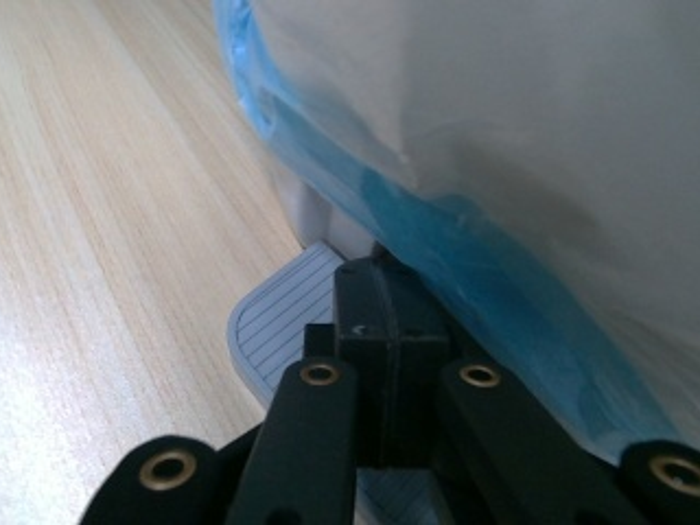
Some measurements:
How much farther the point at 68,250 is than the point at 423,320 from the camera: 46 millimetres.
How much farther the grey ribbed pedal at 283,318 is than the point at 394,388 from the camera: 39 millimetres.
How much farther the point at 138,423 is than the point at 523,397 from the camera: 41 millimetres.
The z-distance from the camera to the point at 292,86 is 66 millimetres.
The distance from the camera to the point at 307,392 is 63 millimetres.
